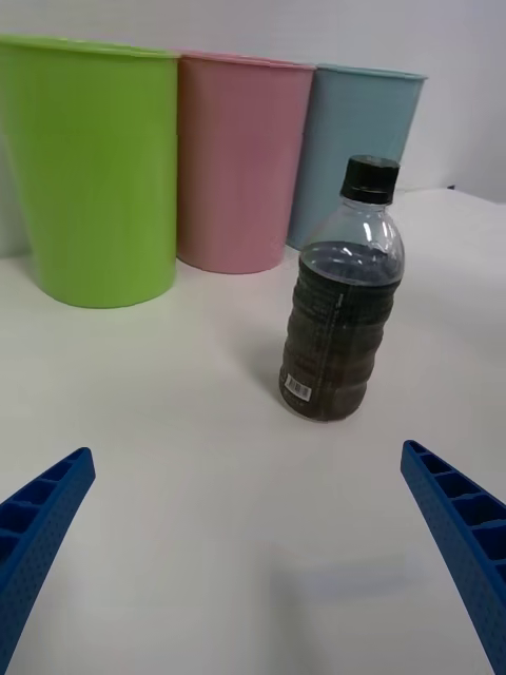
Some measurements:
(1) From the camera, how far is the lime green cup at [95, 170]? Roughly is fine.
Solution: ~35 cm
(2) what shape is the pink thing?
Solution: Round, tapering towards the bottom
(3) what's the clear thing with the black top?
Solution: A plastic drink bottle
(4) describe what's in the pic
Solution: A plastic bottle of dark liquid stands on a white surface in front of green, pink and light blue bins, with two blue gripper fingers at the lower edges.
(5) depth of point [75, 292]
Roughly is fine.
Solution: ~41 cm
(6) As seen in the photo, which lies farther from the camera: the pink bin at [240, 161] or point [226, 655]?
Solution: the pink bin at [240, 161]
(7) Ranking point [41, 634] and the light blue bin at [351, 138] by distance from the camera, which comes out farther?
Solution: the light blue bin at [351, 138]
